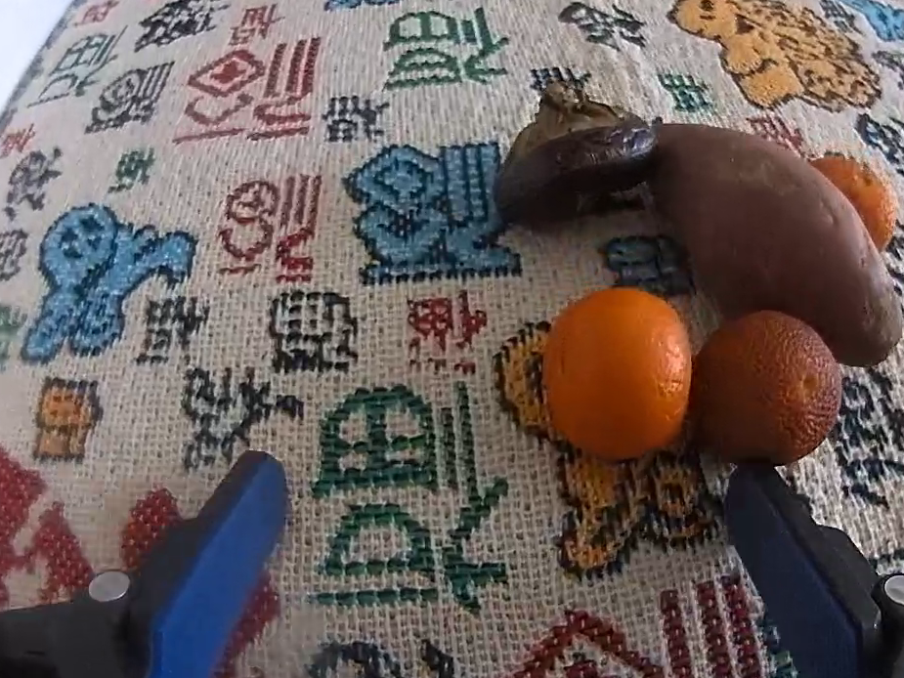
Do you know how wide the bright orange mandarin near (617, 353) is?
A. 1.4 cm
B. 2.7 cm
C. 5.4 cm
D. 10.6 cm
B. 2.7 cm
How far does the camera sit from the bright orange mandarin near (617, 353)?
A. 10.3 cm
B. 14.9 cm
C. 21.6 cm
A. 10.3 cm
